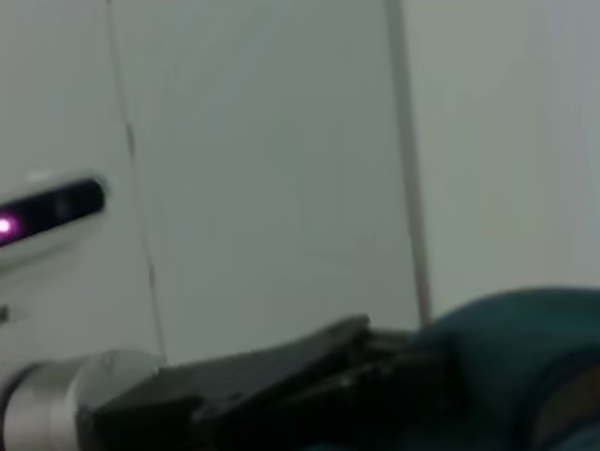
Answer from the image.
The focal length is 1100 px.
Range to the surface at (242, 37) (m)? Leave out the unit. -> 1.358
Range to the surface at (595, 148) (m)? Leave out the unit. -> 0.918
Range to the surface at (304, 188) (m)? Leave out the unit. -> 1.396
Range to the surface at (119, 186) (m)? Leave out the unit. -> 1.384
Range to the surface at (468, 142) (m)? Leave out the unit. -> 1.195
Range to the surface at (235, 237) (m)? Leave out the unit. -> 1.403
